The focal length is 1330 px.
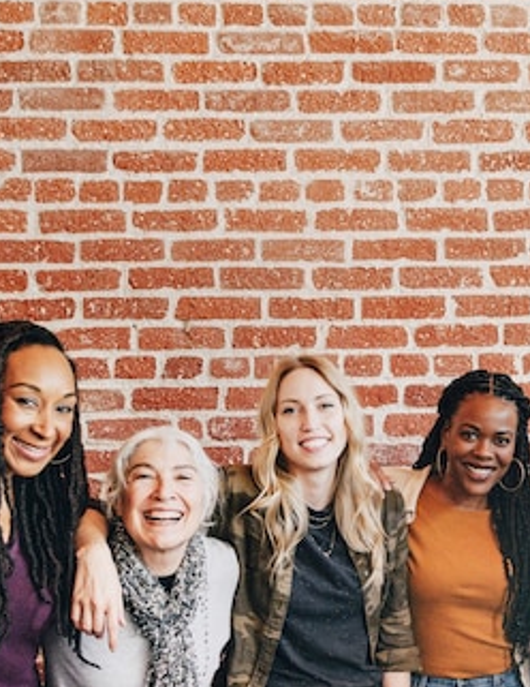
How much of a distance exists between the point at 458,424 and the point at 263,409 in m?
0.46

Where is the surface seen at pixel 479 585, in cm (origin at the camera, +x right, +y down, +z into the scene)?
(48, 54, 295)

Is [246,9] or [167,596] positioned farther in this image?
[246,9]

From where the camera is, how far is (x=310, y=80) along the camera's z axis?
3477 millimetres

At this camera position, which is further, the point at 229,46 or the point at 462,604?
the point at 229,46

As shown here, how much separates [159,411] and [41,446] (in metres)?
0.74

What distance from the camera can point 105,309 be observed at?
341 cm

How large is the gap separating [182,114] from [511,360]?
1076 mm

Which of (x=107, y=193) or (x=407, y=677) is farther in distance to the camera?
(x=107, y=193)

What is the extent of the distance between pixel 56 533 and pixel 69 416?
0.24 metres

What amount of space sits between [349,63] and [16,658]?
176 cm

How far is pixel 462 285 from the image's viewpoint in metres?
3.48

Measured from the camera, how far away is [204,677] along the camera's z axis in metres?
2.72

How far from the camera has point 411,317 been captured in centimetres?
346

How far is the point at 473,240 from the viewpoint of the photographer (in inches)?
137

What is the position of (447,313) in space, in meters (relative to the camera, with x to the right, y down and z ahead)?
(0.48, -0.08, 3.48)

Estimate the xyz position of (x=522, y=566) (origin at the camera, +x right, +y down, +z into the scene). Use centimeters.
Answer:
(58, 50, 299)

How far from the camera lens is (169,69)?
346 cm

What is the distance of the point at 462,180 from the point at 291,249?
1.61 ft

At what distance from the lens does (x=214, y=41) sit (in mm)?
3463

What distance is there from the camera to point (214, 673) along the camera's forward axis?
2.82 metres
